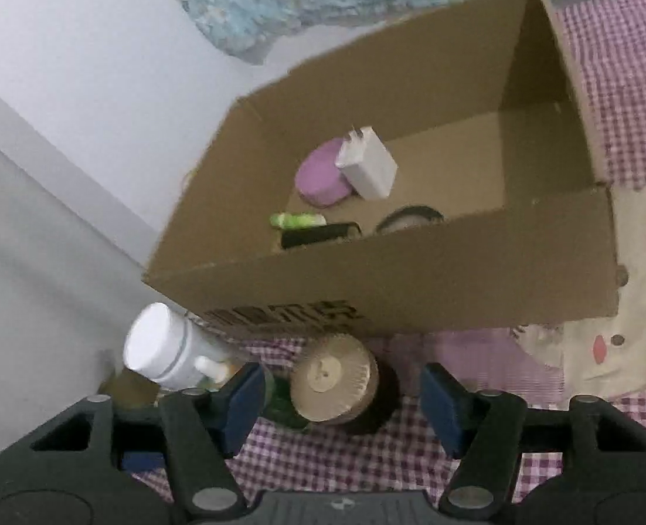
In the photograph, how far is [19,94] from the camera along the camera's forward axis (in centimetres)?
65.8

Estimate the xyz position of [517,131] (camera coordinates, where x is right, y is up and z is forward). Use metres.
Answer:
(0.160, 0.108, 0.323)

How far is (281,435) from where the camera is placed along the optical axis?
0.299m

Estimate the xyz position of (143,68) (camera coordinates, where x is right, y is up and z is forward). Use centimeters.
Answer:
(-41.9, 44.7, 87.8)

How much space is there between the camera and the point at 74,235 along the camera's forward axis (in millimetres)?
1054

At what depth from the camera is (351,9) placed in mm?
895

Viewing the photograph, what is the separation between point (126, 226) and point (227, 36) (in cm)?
55.0

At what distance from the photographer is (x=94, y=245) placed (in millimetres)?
1098

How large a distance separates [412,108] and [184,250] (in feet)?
0.752

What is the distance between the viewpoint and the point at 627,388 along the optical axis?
181 millimetres

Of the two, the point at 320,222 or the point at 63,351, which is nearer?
the point at 320,222

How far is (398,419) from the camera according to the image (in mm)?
255

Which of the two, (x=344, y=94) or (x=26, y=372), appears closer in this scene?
(x=344, y=94)

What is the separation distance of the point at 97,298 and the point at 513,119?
1.139 metres

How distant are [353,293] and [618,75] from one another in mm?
295

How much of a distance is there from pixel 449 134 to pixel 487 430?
13.20 inches

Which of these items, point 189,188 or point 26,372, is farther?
point 26,372

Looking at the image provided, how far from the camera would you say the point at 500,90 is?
313 mm

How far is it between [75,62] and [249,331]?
0.779 m

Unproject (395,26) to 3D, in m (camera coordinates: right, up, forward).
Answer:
(0.054, 0.181, 0.297)

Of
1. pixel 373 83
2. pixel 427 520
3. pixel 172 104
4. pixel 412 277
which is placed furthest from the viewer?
pixel 172 104

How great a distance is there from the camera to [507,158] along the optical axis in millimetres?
315

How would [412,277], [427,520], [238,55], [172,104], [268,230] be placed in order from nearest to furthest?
[427,520]
[412,277]
[268,230]
[172,104]
[238,55]
